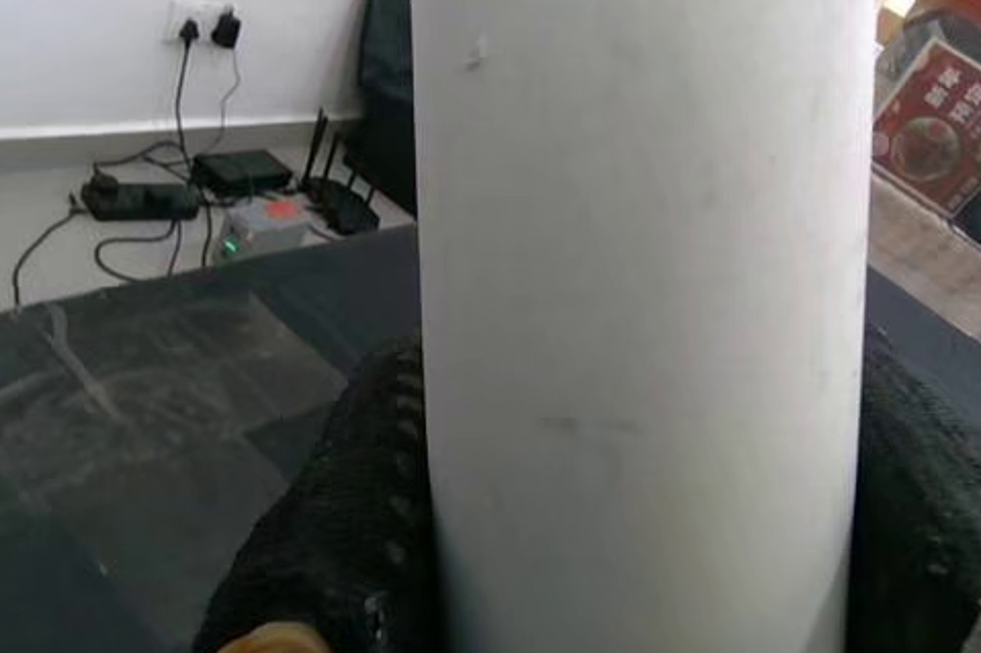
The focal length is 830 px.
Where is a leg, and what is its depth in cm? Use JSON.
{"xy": [635, 301], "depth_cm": 5.5}
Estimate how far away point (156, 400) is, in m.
0.243
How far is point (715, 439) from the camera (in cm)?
5.6
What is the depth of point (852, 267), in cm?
6.2
